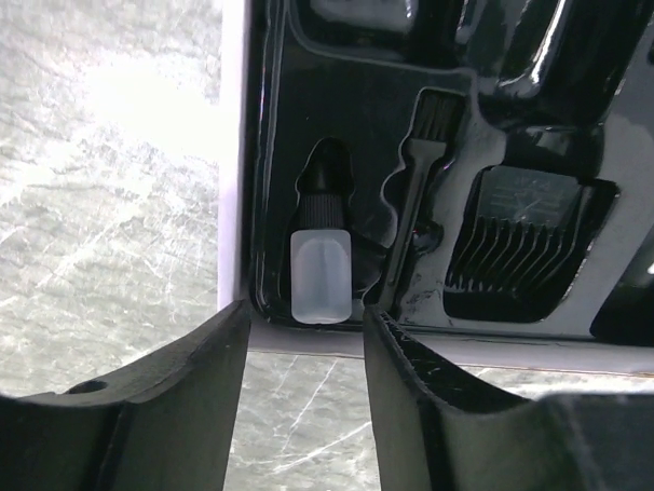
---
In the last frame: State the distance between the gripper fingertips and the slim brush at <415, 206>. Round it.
The gap is 5 cm.
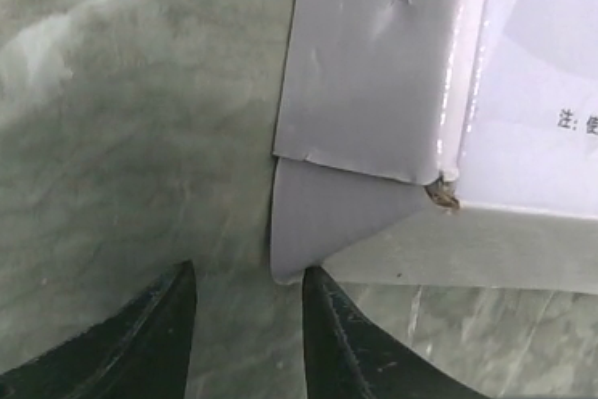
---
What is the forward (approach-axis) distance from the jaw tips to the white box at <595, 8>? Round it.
That'd be 3 cm.
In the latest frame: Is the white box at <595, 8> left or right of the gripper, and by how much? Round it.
About 7 cm to the right, I think.
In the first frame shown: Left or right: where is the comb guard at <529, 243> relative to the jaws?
Right.
